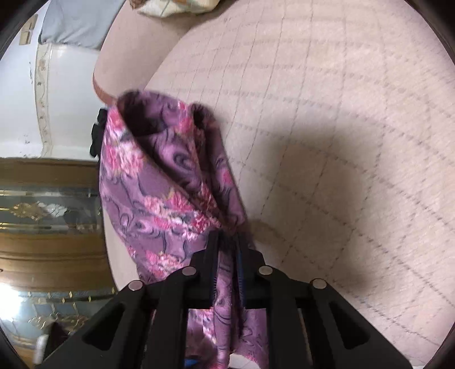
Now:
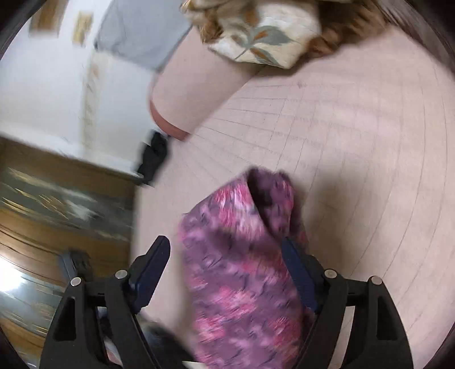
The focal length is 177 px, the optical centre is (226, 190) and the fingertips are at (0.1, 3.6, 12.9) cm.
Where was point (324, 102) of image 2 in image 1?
[247, 25]
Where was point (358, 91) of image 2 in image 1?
[286, 6]
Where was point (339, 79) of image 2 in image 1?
[265, 3]
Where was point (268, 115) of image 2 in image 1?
[194, 57]
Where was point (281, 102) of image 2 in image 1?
[206, 41]
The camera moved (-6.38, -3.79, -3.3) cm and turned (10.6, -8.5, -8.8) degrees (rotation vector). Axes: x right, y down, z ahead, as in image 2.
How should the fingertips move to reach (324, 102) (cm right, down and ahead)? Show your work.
Same point in image 1: (247, 25)
Lens distortion: too large to triangulate
Depth ≈ 20.4 cm
Right of the camera ≈ 14.3 cm
Down from the camera ≈ -12.8 cm
Offset = (right, down, depth) - fingertips = (14.3, -12.8, 20.4) - (0.1, 3.6, 12.9) = (14.2, -16.4, 7.5) cm
Between the fingers? no
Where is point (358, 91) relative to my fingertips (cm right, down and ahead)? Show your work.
Same point in image 1: (286, 6)
Lens distortion: too large to triangulate
Depth ≈ 15.6 cm
Right of the camera ≈ 17.7 cm
Down from the camera ≈ -13.3 cm
Offset = (right, down, depth) - fingertips = (17.7, -13.3, 15.6) - (0.1, 3.6, 12.9) = (17.6, -16.9, 2.7) cm
Between the fingers? no
